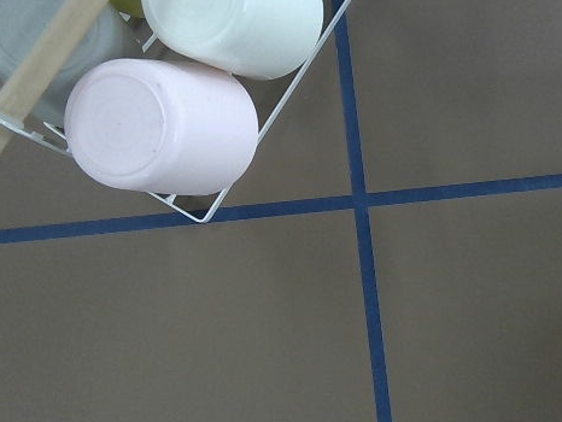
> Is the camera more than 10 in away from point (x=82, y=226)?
yes
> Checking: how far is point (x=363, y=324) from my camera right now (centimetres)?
39.4 cm
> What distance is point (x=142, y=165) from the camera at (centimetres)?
24.7 cm
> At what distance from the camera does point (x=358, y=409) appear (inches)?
15.4 in
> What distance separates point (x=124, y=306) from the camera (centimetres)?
40.4 cm
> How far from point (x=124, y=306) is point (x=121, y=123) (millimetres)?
193 mm
